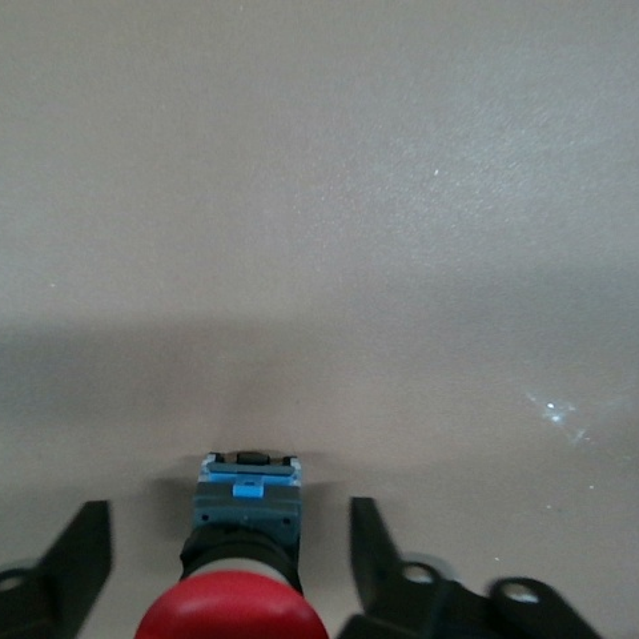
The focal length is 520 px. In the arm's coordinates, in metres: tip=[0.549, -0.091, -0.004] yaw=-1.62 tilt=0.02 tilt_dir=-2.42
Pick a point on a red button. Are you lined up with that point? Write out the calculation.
Red button: pixel (241, 586)
Where the gripper would land: (232, 513)
Gap right in the image ≈ 0.005 m
Gap up in the image ≈ 0.019 m, after correcting for the viewing angle (in raw pixels, the point is below the landing spot)
Image right, in the arm's axes = (cos(yaw), sin(yaw)) = (cos(-1.62), sin(-1.62)) = (-0.049, -0.999)
Image up, in the arm's axes = (-sin(yaw), cos(yaw)) = (0.999, -0.049)
Move = gap right × image right + gap up × image up = 0.005 × (-0.049, -0.999) + 0.019 × (0.999, -0.049) = (0.019, -0.006) m
Target = tip + move = (0.549, -0.091) + (0.019, -0.006) = (0.568, -0.097) m
Distance to move = √(0.019² + (-0.006)²) = 0.01992 m
Lined up (within 0.02 m)? 0.01992 < 0.02, so yes
